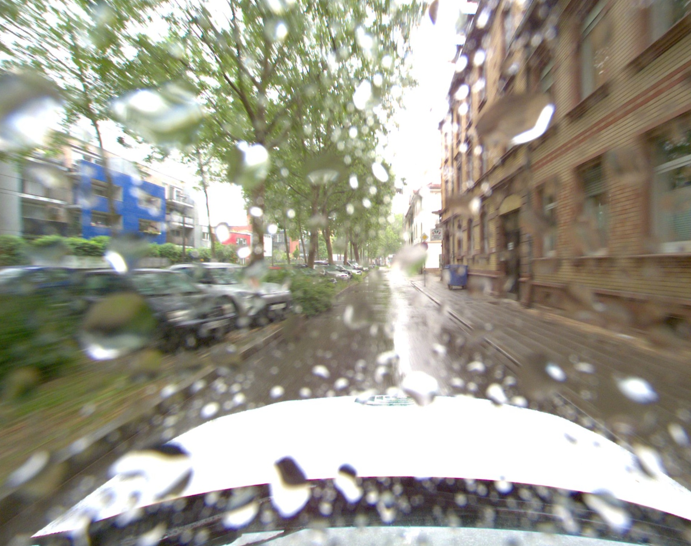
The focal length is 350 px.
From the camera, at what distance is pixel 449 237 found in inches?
974

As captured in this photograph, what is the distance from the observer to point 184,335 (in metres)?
6.60

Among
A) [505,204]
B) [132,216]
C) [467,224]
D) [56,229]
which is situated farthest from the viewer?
[132,216]

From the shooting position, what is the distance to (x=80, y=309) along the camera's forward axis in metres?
5.23

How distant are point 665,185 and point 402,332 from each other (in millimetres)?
5526

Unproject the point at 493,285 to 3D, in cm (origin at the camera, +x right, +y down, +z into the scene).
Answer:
(601, 49, 1370)

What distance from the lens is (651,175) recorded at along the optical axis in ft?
18.2

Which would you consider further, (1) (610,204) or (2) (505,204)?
(2) (505,204)

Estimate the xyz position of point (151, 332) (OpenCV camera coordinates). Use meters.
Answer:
(-3.32, 1.02, 6.57)

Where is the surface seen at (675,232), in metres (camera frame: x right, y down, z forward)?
(5.56, -0.66, 5.39)

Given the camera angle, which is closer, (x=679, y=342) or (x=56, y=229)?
(x=679, y=342)

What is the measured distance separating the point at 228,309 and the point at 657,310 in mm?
7735

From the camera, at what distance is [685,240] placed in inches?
197

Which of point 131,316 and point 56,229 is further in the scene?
point 56,229

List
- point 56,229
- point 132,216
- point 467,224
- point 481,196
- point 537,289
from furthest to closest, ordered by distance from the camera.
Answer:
point 132,216
point 56,229
point 467,224
point 481,196
point 537,289

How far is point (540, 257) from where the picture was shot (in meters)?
9.43

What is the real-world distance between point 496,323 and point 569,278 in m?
2.17

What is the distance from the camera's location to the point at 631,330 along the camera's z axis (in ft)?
19.4

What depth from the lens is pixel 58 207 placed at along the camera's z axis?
31.6 m

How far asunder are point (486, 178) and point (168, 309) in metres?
12.9

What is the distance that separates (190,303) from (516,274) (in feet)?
36.8

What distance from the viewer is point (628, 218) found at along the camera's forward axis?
5.94 m

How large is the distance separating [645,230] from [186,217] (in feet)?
165
